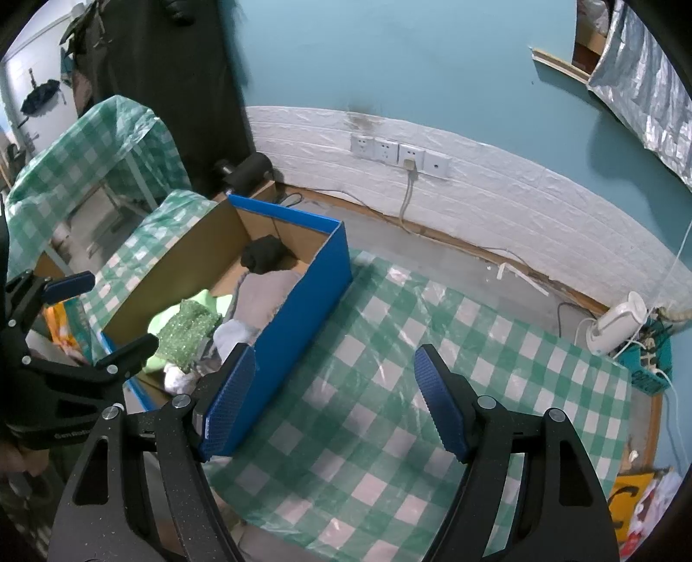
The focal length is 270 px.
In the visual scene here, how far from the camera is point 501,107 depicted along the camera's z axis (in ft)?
1.559

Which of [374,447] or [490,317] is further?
[490,317]

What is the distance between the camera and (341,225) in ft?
1.010

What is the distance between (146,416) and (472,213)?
0.919 meters

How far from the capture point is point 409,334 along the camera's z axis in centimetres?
34.6

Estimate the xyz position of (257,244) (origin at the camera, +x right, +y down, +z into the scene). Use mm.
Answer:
(-117, -54, 390)

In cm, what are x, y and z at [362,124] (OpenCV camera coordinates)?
(8.9, -49.5, 74.4)

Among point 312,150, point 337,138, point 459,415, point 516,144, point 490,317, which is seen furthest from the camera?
point 312,150

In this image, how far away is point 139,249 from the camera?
50.9 cm

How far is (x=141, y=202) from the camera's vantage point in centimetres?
87.1

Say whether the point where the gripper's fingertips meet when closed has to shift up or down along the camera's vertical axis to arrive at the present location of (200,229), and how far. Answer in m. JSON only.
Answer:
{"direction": "up", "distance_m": 0.115}

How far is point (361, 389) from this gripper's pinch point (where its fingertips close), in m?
0.208

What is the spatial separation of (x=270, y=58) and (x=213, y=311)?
33.96 inches

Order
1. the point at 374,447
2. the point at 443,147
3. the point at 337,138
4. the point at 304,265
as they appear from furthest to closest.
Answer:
the point at 337,138, the point at 443,147, the point at 304,265, the point at 374,447

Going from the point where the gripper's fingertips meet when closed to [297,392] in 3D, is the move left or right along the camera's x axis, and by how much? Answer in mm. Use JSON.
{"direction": "left", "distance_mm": 46}

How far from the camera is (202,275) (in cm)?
40.7

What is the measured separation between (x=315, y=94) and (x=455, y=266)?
0.757 metres

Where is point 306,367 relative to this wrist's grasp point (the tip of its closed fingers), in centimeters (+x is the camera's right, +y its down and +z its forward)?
(-3.6, 7.2, 18.8)

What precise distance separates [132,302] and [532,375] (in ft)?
1.916

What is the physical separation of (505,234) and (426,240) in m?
0.298

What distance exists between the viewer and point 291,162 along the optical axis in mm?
1032

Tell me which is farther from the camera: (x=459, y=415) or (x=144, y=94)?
(x=144, y=94)

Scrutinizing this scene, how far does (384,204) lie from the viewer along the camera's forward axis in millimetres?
957

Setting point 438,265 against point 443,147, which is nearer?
point 443,147

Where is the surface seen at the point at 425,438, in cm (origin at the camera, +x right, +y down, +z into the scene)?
(11.1, 19.5, 27.2)

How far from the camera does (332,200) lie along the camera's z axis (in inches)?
42.20

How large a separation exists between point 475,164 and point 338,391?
709mm
